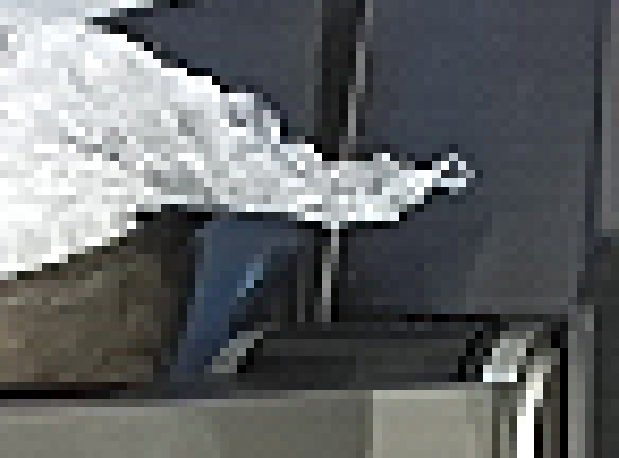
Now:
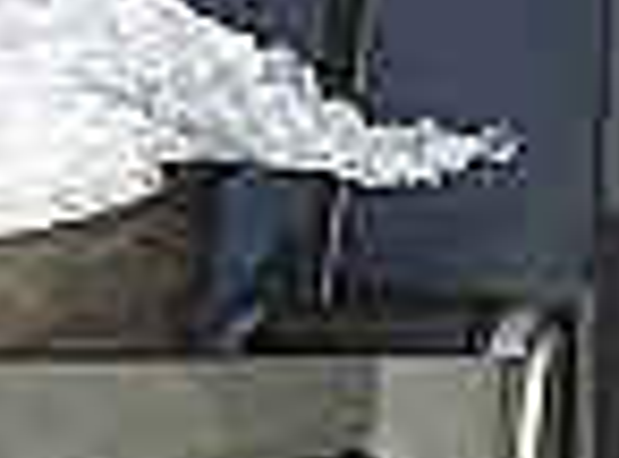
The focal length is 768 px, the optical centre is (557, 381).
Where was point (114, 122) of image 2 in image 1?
[82, 173]
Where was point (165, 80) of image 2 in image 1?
[131, 131]
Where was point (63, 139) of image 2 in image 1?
[33, 190]
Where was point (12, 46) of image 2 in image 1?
out of view
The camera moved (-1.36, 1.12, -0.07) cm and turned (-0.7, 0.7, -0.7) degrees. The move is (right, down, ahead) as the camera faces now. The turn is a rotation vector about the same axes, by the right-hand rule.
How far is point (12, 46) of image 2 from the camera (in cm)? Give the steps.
Match in image 1: out of view, so can't triangulate
Estimated depth ≈ 25.3 cm
